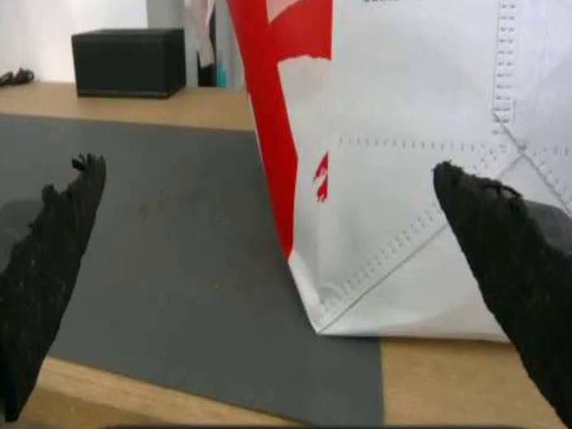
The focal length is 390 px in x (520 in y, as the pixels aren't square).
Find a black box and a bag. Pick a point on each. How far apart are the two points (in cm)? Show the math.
Black box: pixel (118, 63), depth ≈ 78.8 cm
Bag: pixel (424, 24), depth ≈ 21.5 cm
Gap across the image ≈ 35.5 cm
Depth gap = 78.8 - 21.5 = 57.3 cm
Distance = √(gap across the image² + depth gap²) = √(35.5² + 57.3²) = 67.4 cm
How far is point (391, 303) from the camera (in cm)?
25.2
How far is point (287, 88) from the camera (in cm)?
24.3
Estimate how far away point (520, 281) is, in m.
0.09
